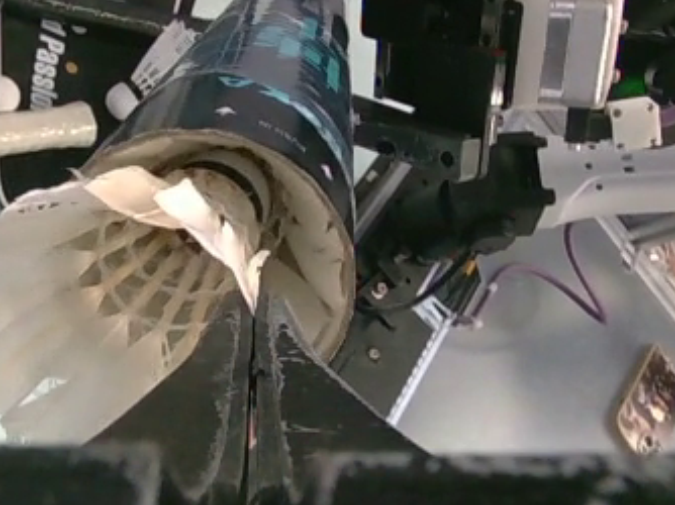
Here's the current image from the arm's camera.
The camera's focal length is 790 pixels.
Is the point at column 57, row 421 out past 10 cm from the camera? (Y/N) Y
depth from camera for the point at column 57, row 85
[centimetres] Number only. 53.8
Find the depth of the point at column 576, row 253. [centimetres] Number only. 90.7
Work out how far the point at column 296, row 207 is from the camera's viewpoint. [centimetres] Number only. 16.8
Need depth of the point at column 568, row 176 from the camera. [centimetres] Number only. 61.6
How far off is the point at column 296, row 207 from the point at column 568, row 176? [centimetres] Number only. 48.6
